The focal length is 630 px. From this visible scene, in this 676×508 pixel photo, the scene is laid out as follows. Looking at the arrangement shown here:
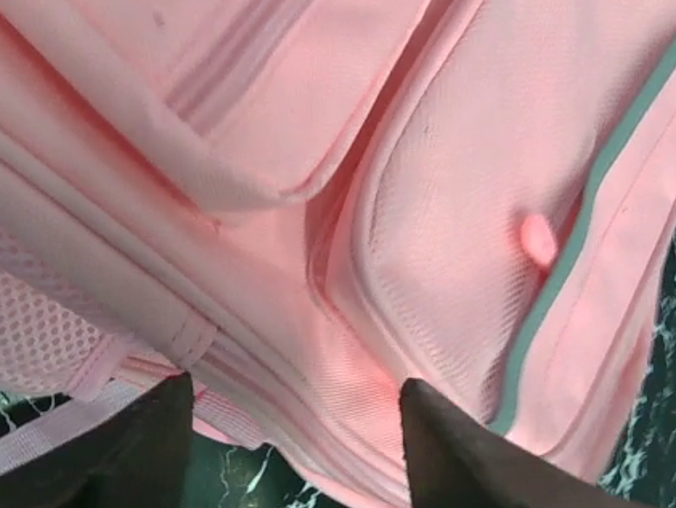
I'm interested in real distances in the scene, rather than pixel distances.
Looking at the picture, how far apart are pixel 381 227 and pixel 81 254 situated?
0.09 metres

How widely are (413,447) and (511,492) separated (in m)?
0.05

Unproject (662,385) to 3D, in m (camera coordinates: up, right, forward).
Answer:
(-0.113, 0.279, 0.543)

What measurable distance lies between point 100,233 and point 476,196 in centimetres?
12.9

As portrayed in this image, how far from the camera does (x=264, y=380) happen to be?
182 millimetres

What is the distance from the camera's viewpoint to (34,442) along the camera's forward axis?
244 mm

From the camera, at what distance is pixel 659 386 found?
540 mm

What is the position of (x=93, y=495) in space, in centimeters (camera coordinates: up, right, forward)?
(-3.1, -3.1, 7.6)

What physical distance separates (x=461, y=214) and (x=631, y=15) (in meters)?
0.11

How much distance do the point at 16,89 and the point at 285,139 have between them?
0.225 ft

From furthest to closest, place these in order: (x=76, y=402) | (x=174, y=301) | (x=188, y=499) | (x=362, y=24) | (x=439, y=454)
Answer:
(x=188, y=499), (x=76, y=402), (x=362, y=24), (x=174, y=301), (x=439, y=454)

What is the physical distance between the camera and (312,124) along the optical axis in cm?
18.2

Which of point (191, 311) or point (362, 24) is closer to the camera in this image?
point (191, 311)

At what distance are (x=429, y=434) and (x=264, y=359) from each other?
0.07 meters

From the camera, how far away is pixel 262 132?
0.561ft

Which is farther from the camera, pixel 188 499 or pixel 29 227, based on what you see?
pixel 188 499

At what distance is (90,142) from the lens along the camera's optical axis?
0.15 meters

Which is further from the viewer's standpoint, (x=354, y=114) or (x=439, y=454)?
(x=354, y=114)

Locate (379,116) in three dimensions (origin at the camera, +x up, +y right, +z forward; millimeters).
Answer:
(43, 13, 204)

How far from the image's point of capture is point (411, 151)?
206 mm

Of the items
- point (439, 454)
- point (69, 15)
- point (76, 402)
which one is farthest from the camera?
point (76, 402)

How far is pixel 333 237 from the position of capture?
0.20 m

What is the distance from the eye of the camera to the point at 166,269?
15.9 cm
